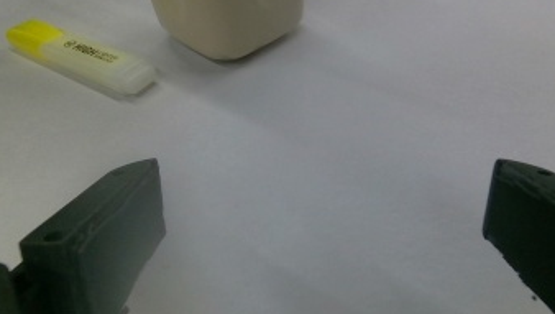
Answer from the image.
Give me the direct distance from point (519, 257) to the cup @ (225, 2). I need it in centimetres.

roughly 17.3 cm

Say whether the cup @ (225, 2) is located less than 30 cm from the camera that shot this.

yes

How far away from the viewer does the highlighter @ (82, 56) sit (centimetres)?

roughly 21.3 cm

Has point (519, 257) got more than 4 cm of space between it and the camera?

yes

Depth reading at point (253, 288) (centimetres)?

roughly 12.9 cm

